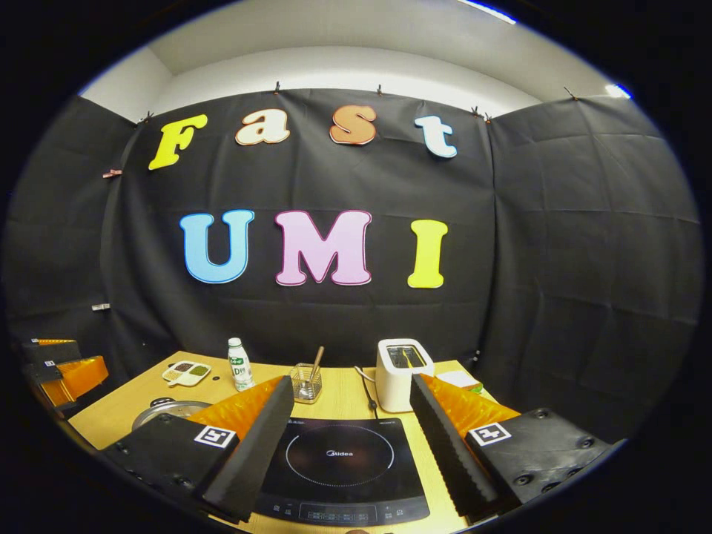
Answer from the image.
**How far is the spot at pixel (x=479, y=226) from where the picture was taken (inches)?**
40.2 inches

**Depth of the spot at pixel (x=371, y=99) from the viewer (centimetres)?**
91.9 centimetres

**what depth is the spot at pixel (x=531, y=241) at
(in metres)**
0.870 metres

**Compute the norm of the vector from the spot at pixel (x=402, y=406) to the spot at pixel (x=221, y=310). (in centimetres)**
79.8 centimetres

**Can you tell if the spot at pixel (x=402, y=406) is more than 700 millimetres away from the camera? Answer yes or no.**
no

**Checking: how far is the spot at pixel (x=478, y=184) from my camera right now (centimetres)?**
101.2 centimetres

